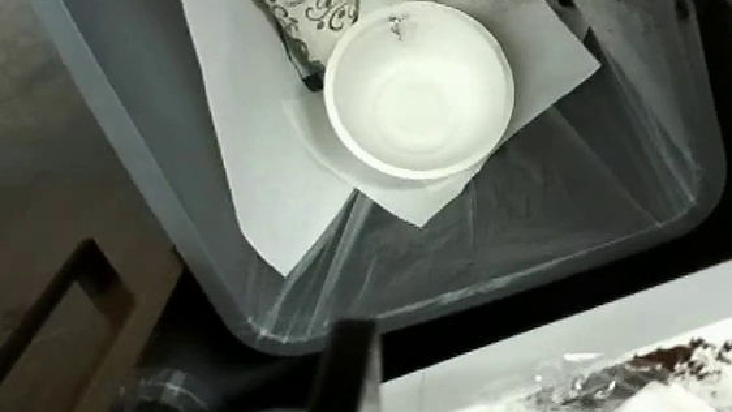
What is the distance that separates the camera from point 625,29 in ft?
2.071

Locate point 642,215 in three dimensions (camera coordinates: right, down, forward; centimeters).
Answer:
(20.0, 0.7, 67.5)

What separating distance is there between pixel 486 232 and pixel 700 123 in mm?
189

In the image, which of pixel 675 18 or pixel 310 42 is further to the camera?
pixel 310 42

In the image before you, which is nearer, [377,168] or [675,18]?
[675,18]

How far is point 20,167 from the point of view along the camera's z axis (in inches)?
51.31

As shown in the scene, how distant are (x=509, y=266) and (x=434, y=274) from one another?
2.51 inches

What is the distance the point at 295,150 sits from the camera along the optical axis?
812 millimetres

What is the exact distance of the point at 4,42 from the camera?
4.075 feet

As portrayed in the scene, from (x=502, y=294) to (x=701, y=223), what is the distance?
15.2 cm

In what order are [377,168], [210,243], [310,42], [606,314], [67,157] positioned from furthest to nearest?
[67,157] > [310,42] > [377,168] > [210,243] > [606,314]

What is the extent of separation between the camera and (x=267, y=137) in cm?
79.3

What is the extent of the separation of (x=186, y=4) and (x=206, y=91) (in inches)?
2.47

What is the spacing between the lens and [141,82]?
67.8cm

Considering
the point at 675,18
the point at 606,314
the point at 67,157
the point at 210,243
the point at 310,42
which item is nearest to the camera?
the point at 606,314

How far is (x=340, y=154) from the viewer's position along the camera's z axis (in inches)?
32.10

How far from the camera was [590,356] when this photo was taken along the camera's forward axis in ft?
1.175

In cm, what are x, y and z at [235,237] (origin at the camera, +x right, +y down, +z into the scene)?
(-9.8, 2.5, 74.1)

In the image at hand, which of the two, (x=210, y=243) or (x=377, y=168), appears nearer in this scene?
(x=210, y=243)

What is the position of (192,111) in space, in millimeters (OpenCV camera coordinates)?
(-124, -68, 713)

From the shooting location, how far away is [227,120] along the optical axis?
0.743 metres

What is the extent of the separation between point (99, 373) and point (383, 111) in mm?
333

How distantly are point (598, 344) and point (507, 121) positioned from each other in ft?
1.458
